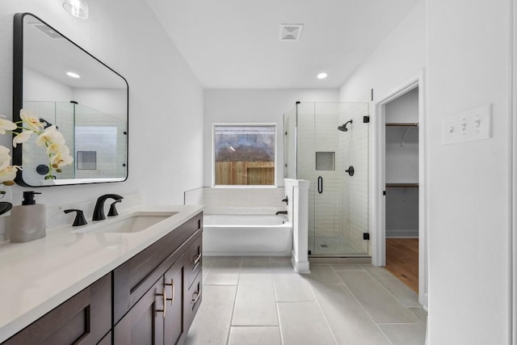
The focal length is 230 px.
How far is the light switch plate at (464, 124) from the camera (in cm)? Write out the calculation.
Opposite edges: (442, 127), (491, 121)
Physical size: about 20.3 cm
Size in the image = sqrt((491 - 442)^2 + (127 - 121)^2) = 49 px
Depth = focal length * physical size / size in the image = 230 * 20.3 / 49 = 95.3 cm
